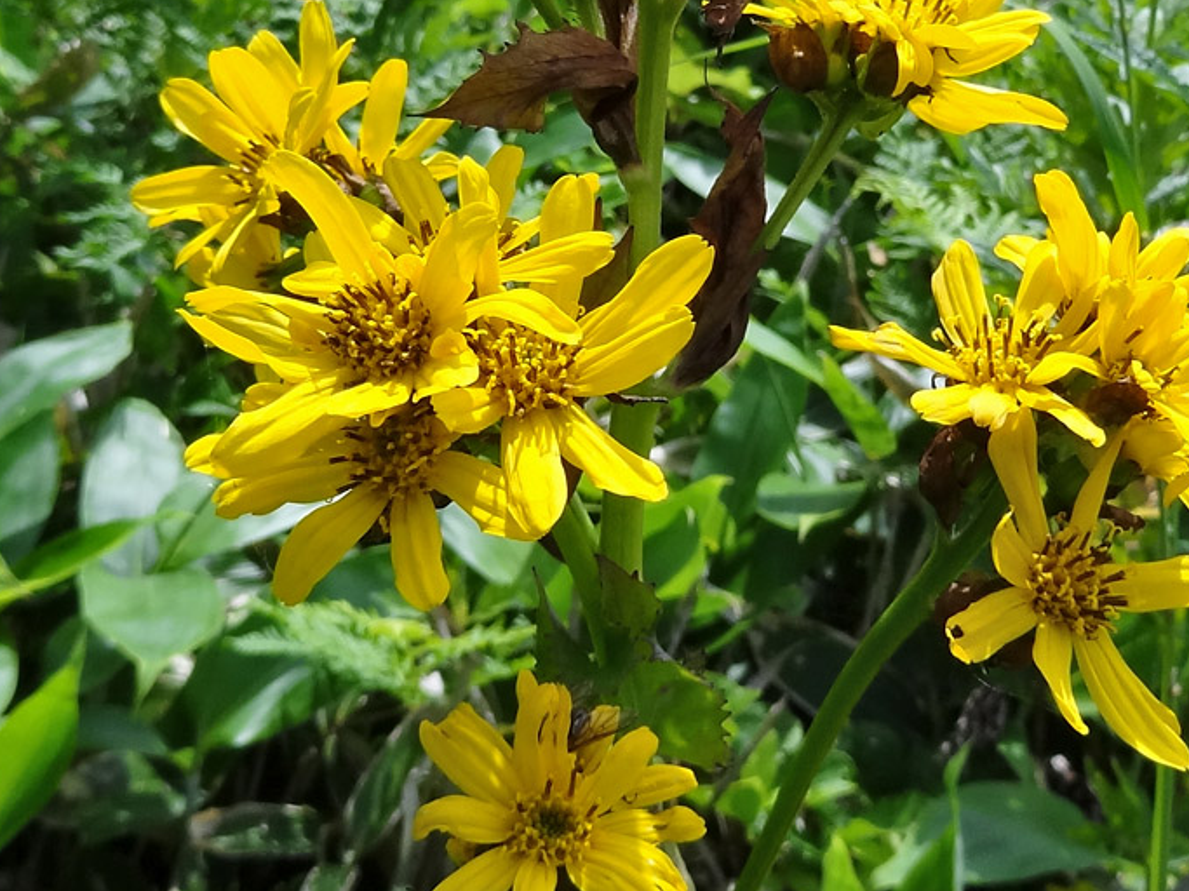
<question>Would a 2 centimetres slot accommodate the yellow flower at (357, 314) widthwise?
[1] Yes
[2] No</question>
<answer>2</answer>
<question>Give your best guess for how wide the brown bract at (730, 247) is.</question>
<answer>1.1 centimetres</answer>
